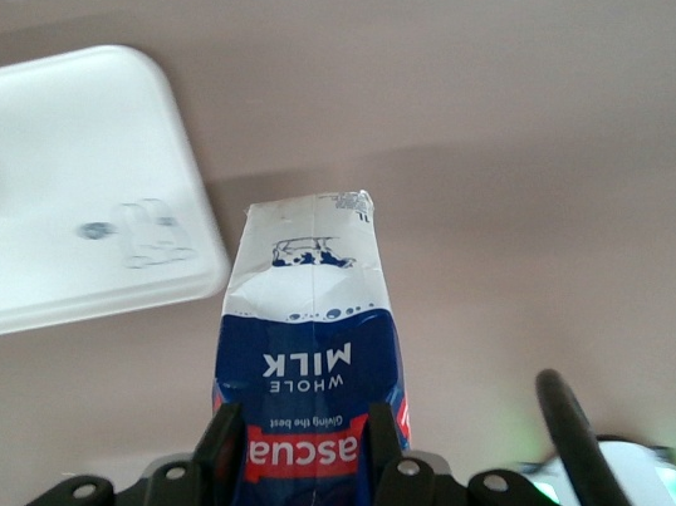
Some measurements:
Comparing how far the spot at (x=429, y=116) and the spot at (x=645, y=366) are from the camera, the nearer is the spot at (x=429, y=116).
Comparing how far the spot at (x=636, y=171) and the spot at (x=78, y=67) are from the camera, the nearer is the spot at (x=78, y=67).
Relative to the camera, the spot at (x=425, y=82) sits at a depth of 37.0 cm.
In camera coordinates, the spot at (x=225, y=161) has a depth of 39.5 cm.
